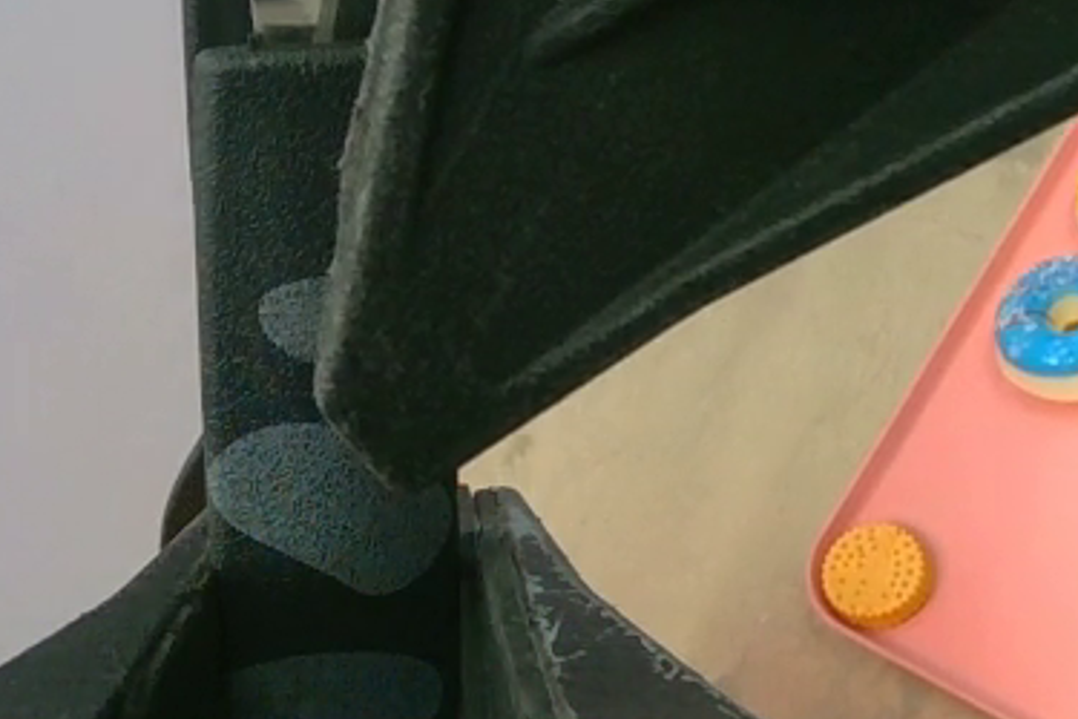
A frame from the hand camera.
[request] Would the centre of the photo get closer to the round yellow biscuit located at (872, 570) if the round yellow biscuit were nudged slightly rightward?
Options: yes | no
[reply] no
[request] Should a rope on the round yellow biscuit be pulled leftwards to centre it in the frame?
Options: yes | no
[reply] yes
